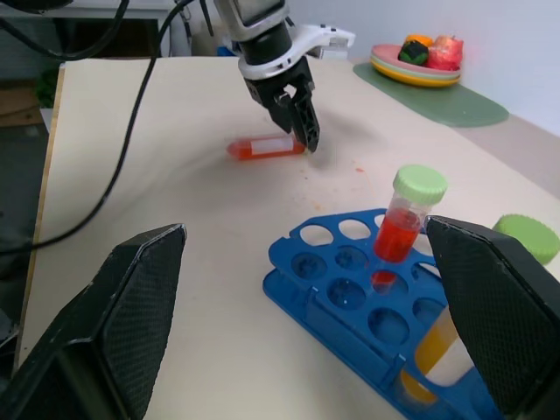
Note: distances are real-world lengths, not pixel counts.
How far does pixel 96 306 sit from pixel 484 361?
0.255 feet

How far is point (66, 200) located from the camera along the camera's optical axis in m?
0.342

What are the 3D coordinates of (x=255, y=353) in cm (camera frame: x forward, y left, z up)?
(24.9, 1.8, -10.3)

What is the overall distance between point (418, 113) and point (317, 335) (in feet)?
1.630

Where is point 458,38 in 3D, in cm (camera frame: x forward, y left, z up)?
(73.1, -37.5, 36.0)

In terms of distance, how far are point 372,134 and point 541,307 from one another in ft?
1.621

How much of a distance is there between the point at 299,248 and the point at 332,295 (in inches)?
1.75

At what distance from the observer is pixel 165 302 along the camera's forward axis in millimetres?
83

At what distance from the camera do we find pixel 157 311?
0.078m

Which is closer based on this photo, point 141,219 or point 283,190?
point 141,219

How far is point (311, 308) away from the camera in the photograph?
249mm

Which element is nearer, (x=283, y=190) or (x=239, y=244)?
(x=239, y=244)

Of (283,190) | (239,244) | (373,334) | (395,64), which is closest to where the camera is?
(373,334)

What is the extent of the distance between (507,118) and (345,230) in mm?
524

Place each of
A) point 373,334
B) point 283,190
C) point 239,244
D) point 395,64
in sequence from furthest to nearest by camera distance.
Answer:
point 395,64
point 283,190
point 239,244
point 373,334

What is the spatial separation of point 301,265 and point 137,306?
0.207 metres

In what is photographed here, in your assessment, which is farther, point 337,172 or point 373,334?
point 337,172

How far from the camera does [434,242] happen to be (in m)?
0.095

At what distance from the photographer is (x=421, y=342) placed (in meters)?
0.214

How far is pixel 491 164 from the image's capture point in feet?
1.649

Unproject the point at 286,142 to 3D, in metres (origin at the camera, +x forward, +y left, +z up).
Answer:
(0.437, -0.008, 0.085)

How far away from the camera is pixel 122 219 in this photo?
1.082 feet

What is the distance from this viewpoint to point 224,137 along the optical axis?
470 millimetres
